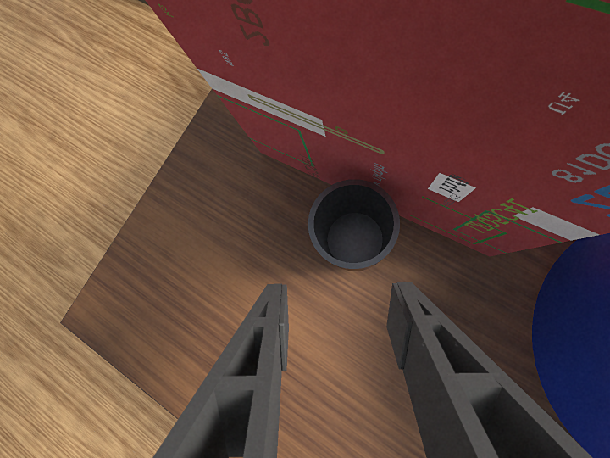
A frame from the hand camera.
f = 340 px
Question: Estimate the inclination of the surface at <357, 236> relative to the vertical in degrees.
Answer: 90

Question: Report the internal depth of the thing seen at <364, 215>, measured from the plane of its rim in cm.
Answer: 7.3

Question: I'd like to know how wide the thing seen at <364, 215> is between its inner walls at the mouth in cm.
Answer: 4.3

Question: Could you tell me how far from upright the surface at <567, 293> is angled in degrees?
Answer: 3

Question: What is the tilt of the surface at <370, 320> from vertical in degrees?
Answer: 90

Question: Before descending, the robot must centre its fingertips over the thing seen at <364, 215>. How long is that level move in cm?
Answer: 3.9

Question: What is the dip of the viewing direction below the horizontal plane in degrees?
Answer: 78

